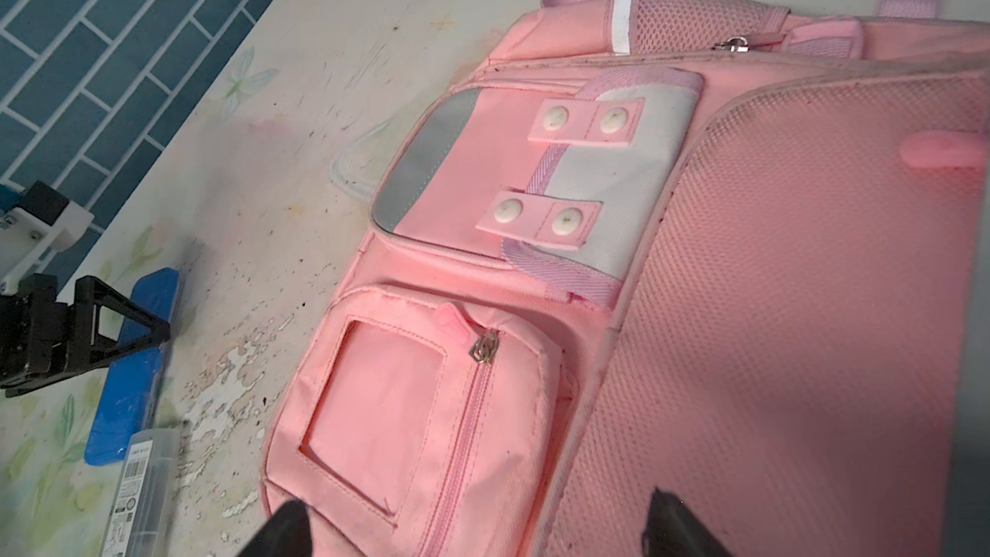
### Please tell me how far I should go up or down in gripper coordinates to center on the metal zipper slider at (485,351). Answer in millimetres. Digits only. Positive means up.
-45

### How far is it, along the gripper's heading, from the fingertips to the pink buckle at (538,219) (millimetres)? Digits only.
149

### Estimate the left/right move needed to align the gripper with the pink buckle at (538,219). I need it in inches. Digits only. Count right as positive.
1.3

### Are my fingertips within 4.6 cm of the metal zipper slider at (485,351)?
No

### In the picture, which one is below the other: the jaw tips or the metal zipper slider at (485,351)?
The jaw tips

